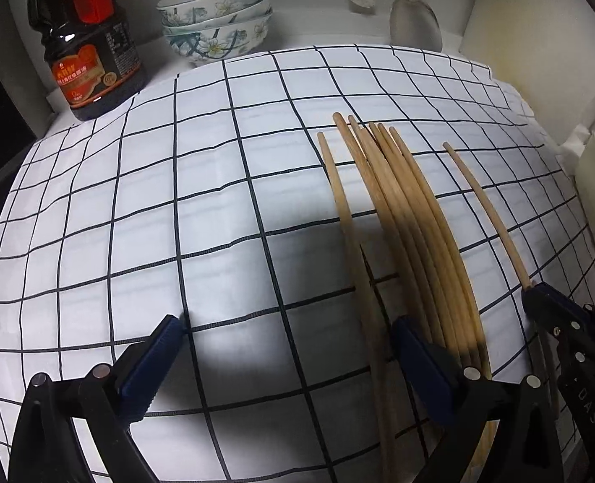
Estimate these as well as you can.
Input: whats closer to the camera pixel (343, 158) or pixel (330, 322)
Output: pixel (330, 322)
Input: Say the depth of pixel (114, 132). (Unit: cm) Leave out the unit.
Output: 16.5
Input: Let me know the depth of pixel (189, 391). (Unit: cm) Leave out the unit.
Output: 9.5
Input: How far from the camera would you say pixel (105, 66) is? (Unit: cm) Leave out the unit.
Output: 15.3
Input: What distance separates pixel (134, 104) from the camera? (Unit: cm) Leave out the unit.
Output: 17.8
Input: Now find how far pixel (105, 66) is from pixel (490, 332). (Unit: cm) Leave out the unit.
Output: 37.5
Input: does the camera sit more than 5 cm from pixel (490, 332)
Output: Yes
